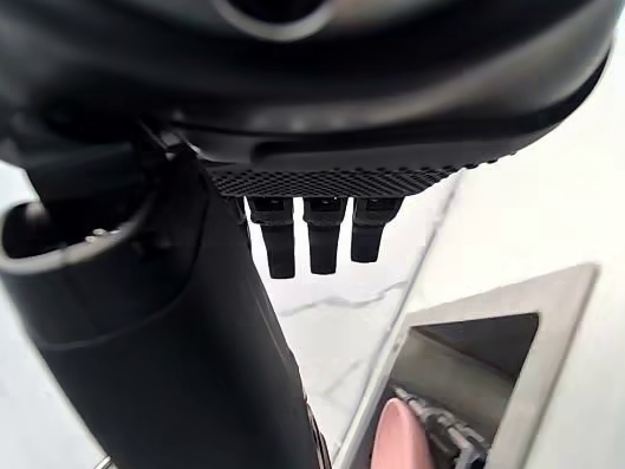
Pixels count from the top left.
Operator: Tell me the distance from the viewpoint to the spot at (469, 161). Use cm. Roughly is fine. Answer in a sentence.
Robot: I'd say 7 centimetres.
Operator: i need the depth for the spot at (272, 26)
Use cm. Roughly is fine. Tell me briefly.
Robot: 5 centimetres from the camera.
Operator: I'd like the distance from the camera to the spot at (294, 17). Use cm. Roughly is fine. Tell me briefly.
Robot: Approximately 4 centimetres.
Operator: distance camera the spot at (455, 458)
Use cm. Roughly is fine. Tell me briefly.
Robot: Depth: 21 centimetres.
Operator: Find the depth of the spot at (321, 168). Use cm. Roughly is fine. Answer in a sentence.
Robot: I'd estimate 7 centimetres.
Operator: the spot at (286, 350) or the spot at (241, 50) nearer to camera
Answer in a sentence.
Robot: The spot at (241, 50) sits closer.
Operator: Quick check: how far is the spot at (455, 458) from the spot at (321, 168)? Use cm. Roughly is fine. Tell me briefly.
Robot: 22 centimetres
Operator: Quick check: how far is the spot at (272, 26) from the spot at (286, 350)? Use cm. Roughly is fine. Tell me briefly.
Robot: ~7 centimetres
